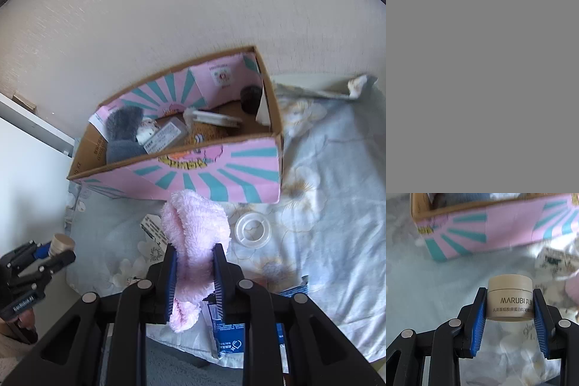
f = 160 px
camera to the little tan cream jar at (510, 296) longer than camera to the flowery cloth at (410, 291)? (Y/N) N
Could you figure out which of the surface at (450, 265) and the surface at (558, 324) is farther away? the surface at (450, 265)
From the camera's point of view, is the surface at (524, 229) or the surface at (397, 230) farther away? the surface at (397, 230)
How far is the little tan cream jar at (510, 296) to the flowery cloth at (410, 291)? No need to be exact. around 20 cm
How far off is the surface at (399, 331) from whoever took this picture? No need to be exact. around 23 cm
